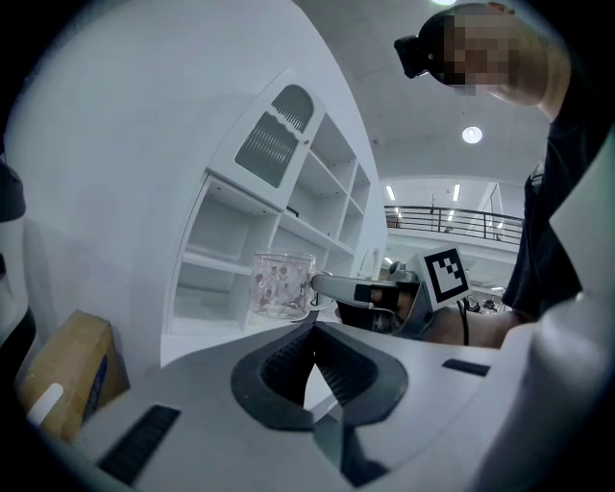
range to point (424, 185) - 3982 millimeters.
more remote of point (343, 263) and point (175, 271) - Point (343, 263).
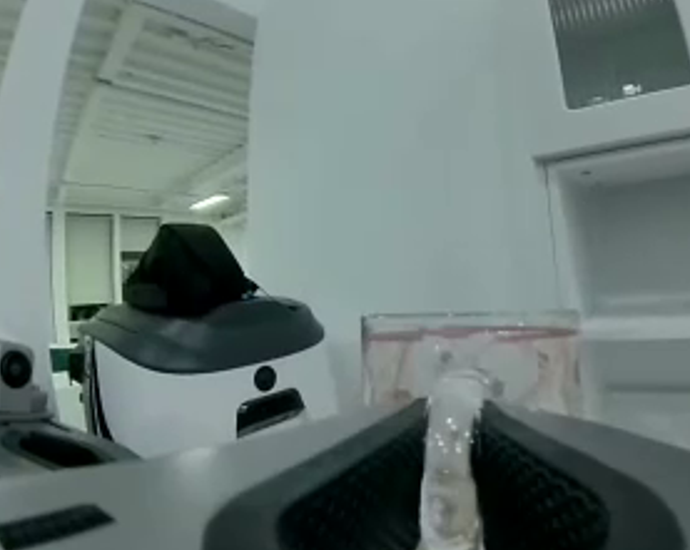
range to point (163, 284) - 783 millimeters.
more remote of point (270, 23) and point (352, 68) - Point (270, 23).
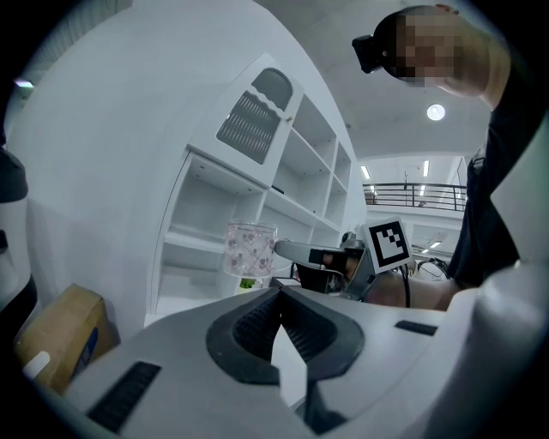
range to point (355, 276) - 136 millimeters.
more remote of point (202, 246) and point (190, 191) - Point (190, 191).
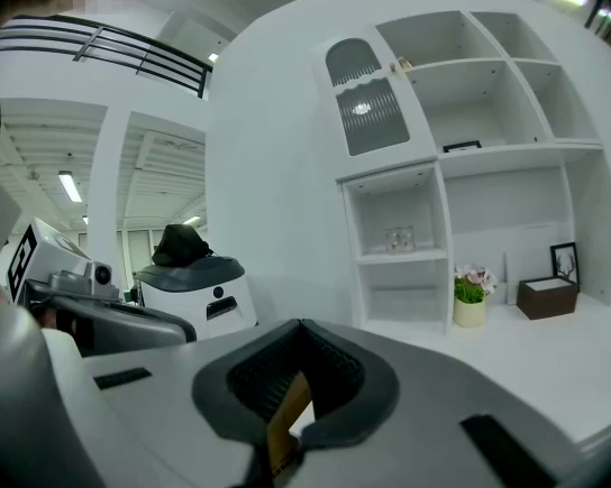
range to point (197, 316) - 613 millimeters.
